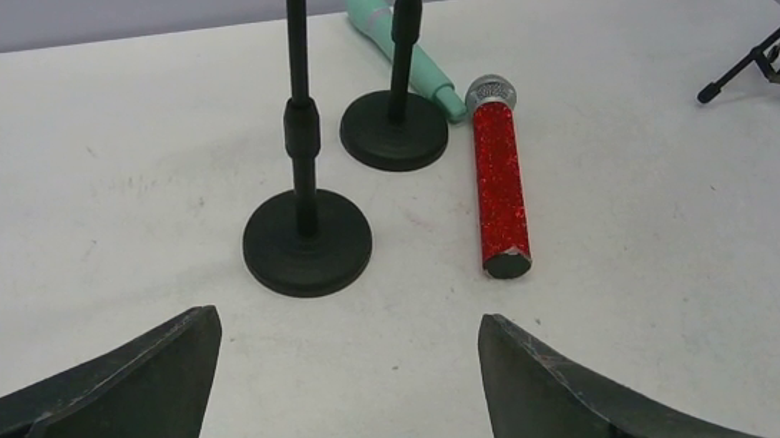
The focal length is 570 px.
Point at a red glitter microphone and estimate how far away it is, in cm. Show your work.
Position in the image: (490, 95)
Edge pixels: (477, 179), (519, 174)
Size in the image = sqrt((519 - 477)^2 + (179 - 174)^2) = 42 px
Actual size ≈ 3.7 cm
Distance from the camera = focal length * actual size / size in the image = 570 * 3.7 / 42 = 50.2 cm
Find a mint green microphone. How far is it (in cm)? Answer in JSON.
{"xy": [369, 12], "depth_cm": 64.9}
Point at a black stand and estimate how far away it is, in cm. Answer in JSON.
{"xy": [394, 130], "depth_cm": 55.1}
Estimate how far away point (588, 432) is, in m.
0.08
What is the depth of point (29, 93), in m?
0.59
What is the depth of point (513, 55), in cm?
66.6
